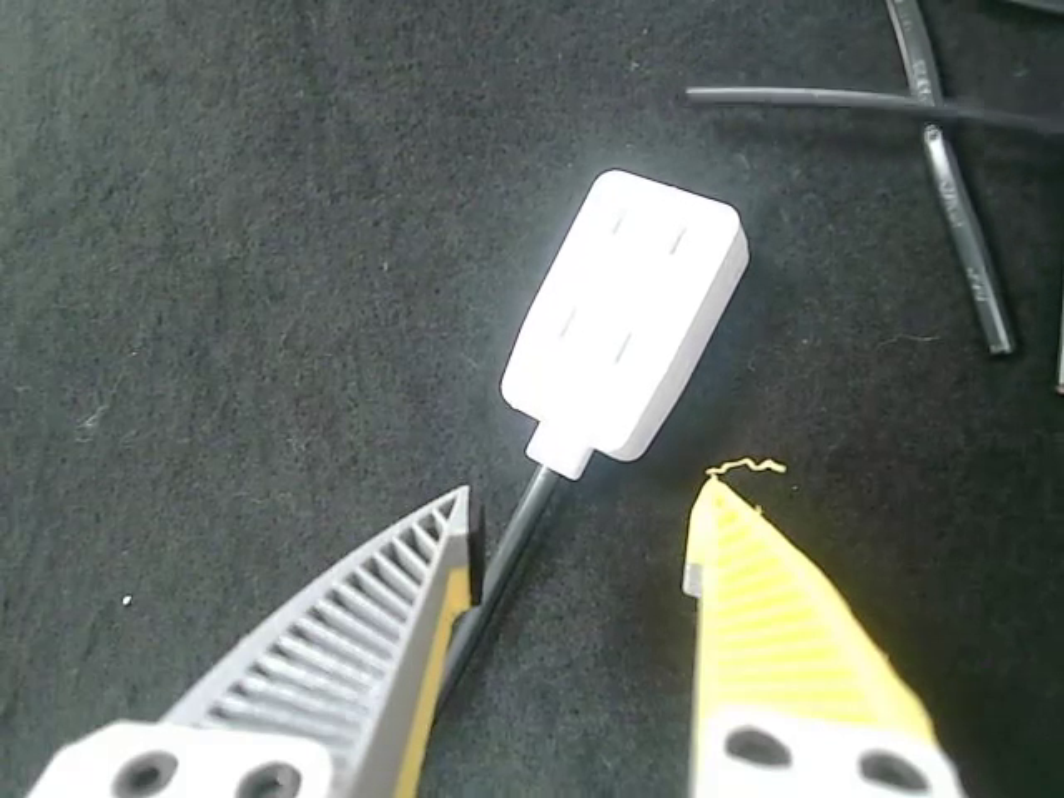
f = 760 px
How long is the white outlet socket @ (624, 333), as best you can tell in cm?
4.8

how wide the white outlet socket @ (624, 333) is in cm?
3.2

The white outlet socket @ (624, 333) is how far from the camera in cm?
13.6

